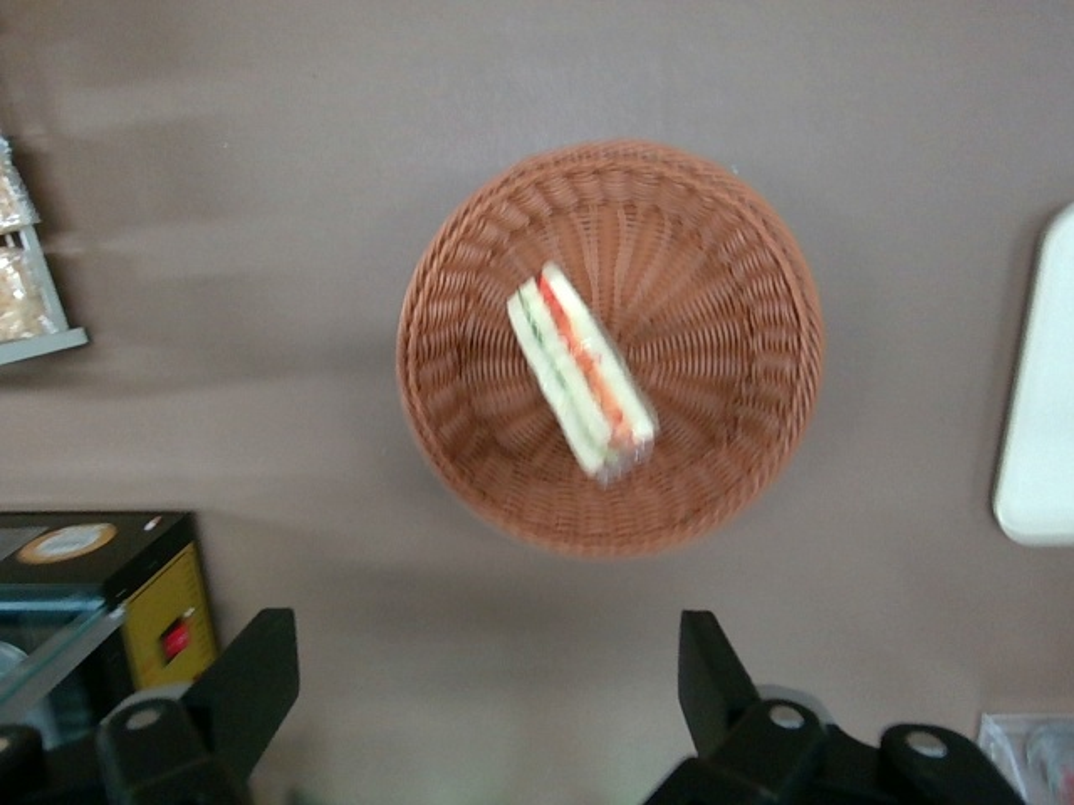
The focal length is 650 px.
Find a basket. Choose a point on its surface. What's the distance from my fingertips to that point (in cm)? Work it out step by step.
Where the fingertips would meet: at (493, 619), depth ≈ 16.3 cm
Basket: at (688, 267), depth ≈ 47.0 cm
Ahead = object depth − fingertip depth = 47.0 − 16.3 = 30.7 cm
Right of the fingertips ≈ 11.9 cm
Down from the fingertips ≈ -15.6 cm
Total distance = √(ahead² + right² + down²) = √(30.7² + 11.9² + (-15.6)²) = 36.4 cm
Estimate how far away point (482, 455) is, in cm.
50.6
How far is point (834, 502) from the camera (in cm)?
53.4
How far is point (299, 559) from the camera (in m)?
0.563
